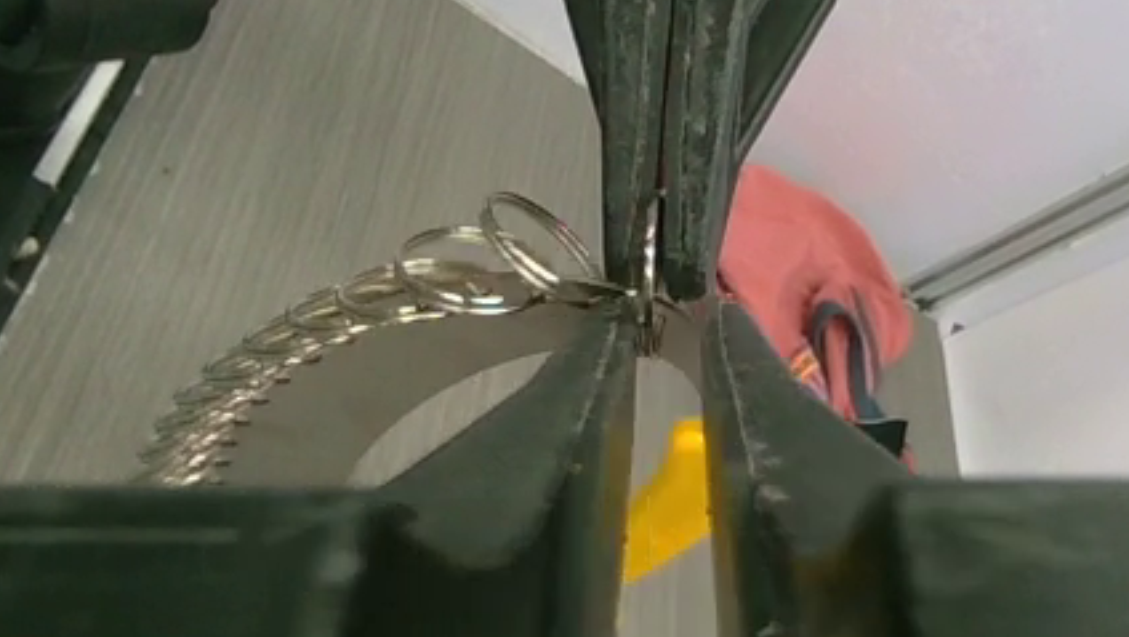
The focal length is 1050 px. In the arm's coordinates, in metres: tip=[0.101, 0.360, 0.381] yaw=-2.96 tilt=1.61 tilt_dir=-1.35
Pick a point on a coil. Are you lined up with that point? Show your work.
Coil: pixel (419, 286)
Going straight down, the gripper lands at: (665, 323)
Offset right in the picture ≈ -0.028 m
Offset up in the picture ≈ 0.003 m
Picture right, in the arm's axes = (cos(yaw), sin(yaw)) = (cos(-2.96), sin(-2.96)) = (-0.984, -0.181)
Picture up, in the arm's axes = (-sin(yaw), cos(yaw)) = (0.181, -0.984)
Move = offset right × picture right + offset up × picture up = -0.028 × (-0.984, -0.181) + 0.003 × (0.181, -0.984) = (0.028, 0.002) m
Target = tip + move = (0.101, 0.360) + (0.028, 0.002) = (0.129, 0.362) m
Length of the move = √(0.028² + 0.002²) = 0.028 m
Lined up (within 0.02 m)? 0.028 ≥ 0.02, so no
